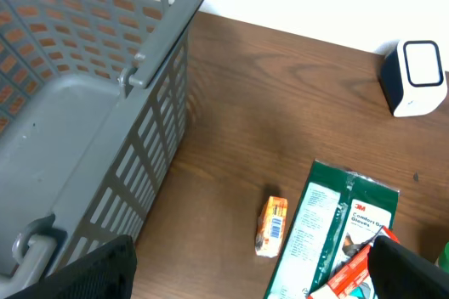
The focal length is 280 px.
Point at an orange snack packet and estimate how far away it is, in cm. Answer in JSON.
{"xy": [271, 220], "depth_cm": 36.3}
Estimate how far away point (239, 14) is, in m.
0.571
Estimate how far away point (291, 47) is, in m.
0.567
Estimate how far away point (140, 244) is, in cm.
38.2
